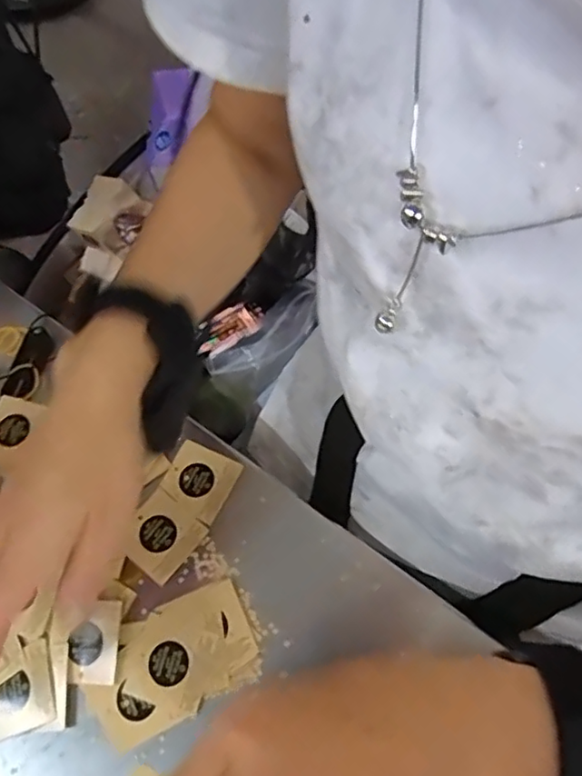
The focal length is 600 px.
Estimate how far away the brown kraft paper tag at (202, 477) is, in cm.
38.8
